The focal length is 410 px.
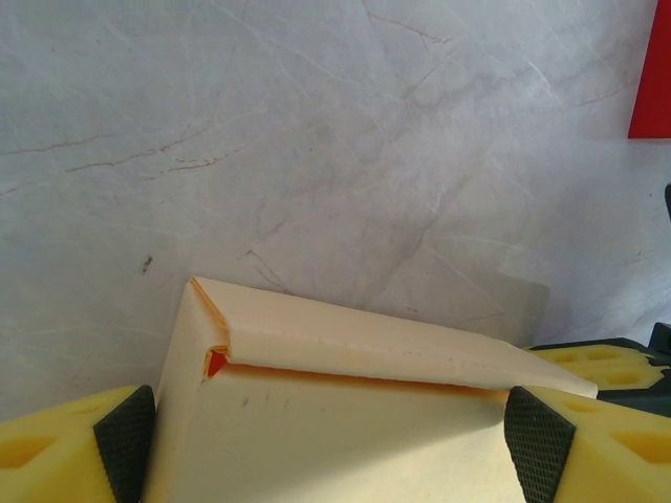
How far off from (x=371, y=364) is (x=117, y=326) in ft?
0.188

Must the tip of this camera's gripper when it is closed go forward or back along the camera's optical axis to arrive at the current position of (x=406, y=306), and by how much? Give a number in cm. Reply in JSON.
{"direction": "forward", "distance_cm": 4.1}

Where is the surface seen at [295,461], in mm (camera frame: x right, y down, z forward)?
(-6, 39, 76)

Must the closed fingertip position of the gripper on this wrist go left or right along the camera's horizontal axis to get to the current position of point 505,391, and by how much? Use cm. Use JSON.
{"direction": "right", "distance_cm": 4.3}

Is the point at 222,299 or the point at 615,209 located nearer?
the point at 222,299

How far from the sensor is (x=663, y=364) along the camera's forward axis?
0.146 meters

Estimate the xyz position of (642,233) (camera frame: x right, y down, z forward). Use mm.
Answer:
(154, -10, 201)

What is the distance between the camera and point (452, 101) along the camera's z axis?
0.124m

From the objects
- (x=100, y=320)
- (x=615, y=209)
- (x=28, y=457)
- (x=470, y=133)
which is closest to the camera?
(x=28, y=457)

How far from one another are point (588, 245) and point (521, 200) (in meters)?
0.056

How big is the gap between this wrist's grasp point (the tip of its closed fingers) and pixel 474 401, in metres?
0.033

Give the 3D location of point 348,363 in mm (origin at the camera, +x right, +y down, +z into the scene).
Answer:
(4, 20, 76)

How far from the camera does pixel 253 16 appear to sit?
0.091 metres

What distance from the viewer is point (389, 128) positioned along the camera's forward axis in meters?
0.115

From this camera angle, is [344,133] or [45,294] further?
[344,133]

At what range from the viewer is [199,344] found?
0.071m

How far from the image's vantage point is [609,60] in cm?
15.6

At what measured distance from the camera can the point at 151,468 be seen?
8.3cm

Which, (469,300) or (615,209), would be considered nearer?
(469,300)

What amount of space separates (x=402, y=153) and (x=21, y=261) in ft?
0.313

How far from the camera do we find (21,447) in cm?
6.9

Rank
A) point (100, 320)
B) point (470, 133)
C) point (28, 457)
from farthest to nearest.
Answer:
1. point (470, 133)
2. point (100, 320)
3. point (28, 457)

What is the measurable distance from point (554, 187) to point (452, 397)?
0.106 m

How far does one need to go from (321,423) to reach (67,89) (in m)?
0.079

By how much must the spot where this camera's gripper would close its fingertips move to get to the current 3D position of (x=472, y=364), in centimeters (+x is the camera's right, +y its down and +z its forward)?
(3.2, -1.0, 0.1)

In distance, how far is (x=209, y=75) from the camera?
89mm

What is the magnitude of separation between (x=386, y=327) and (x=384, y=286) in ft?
0.081
